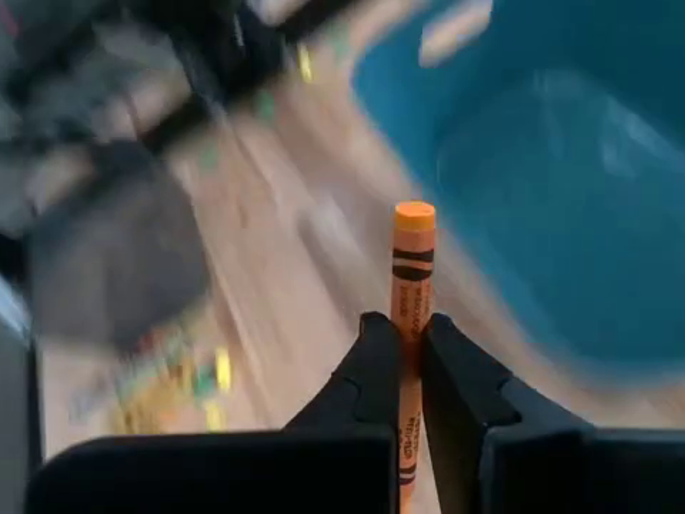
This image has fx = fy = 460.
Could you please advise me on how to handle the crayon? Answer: Grip it gently around the middle so that it doesn't snap.
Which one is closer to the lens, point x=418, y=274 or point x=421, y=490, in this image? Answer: point x=418, y=274
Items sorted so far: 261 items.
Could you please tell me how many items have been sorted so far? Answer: So far, 261 items have been sorted.
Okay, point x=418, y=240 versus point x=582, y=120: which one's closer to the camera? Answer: point x=418, y=240
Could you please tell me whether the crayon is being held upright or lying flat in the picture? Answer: Upright
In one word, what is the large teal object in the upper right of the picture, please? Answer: Container
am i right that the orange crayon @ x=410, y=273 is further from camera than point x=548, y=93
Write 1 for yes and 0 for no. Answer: 0
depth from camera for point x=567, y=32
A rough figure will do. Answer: 34 centimeters
